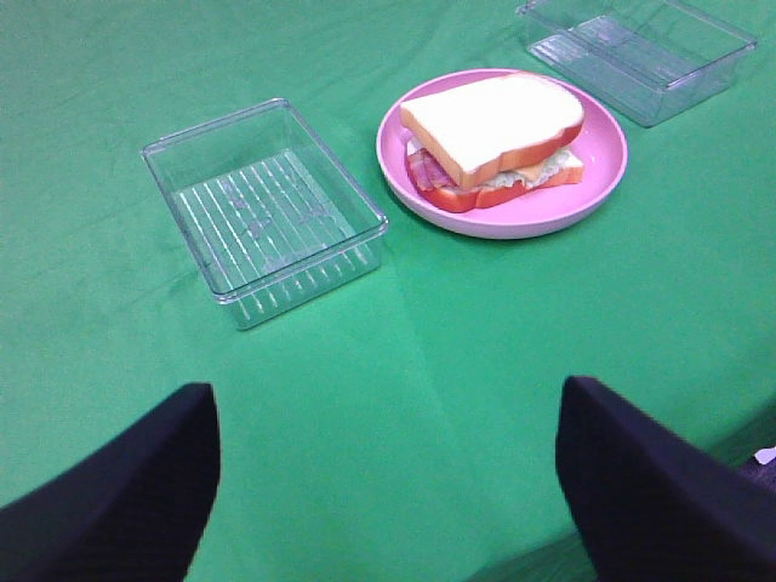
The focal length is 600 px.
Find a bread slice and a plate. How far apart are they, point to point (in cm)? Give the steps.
Bread slice: at (483, 127), depth ~ 49.0 cm
Plate: at (542, 211), depth ~ 49.4 cm
Offset in the image plane ~ 8.4 cm
Depth offset = 49.4 - 49.0 = 0.4 cm
Straight-line distance = sqrt(offset in the image plane**2 + depth offset**2) = sqrt(8.4**2 + 0.4**2) = 8.4 cm
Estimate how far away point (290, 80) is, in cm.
64.4
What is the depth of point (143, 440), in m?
0.092
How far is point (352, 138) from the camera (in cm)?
57.4
